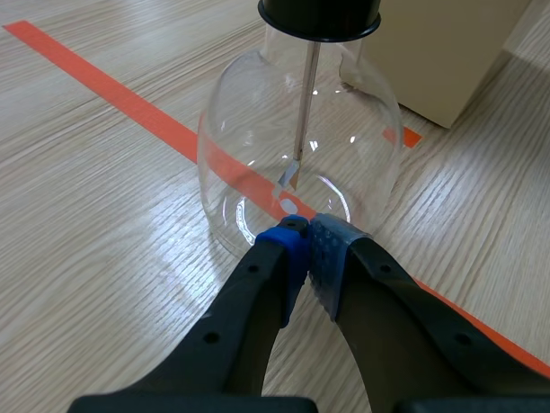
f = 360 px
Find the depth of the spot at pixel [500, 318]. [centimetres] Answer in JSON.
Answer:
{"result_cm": 17.8}
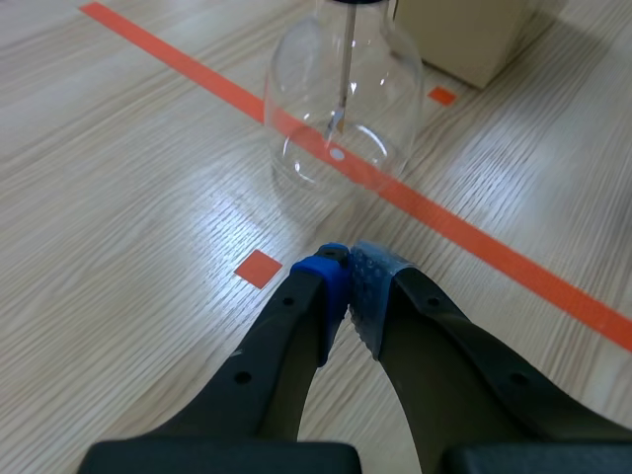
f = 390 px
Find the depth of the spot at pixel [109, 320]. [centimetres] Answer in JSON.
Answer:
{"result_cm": 20.3}
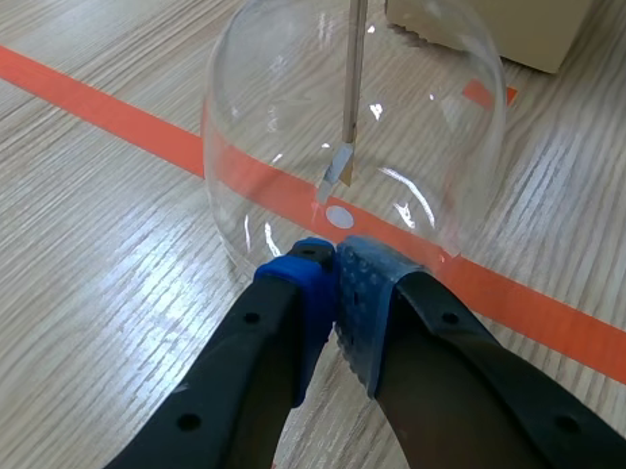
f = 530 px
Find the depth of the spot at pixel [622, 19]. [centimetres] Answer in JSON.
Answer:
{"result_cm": 31.5}
